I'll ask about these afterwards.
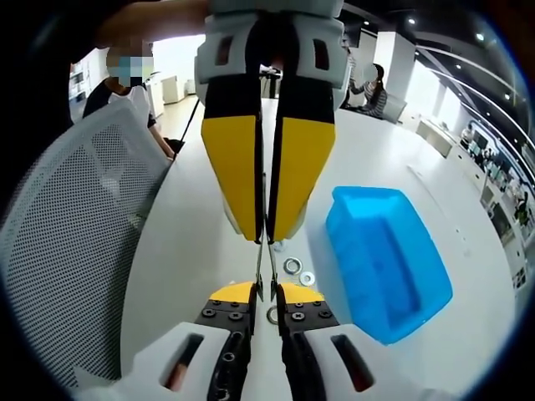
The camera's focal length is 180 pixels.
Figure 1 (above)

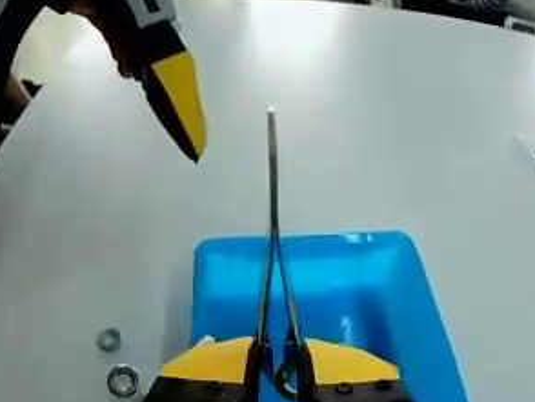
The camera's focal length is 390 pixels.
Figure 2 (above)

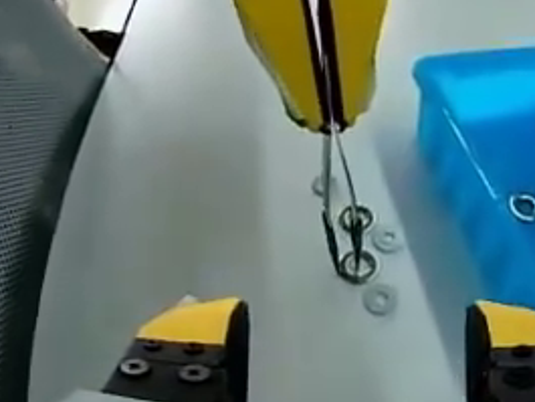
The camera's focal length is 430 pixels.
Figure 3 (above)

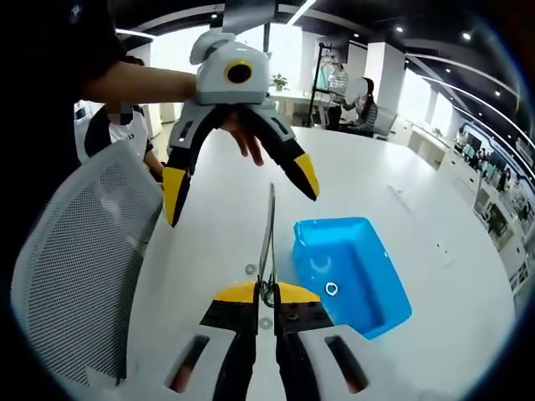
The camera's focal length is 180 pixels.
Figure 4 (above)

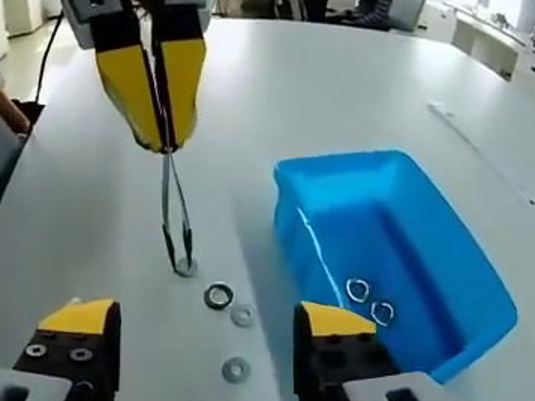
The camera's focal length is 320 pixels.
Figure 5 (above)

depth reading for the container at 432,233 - 22.1 centimeters
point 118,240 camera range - 21.0 centimeters
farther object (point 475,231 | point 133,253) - Point 475,231
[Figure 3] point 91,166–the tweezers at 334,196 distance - 16.5 centimeters
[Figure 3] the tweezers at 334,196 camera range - 23.7 centimeters
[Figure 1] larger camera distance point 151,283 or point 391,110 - Point 391,110
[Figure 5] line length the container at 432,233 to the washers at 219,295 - 16.3 centimeters
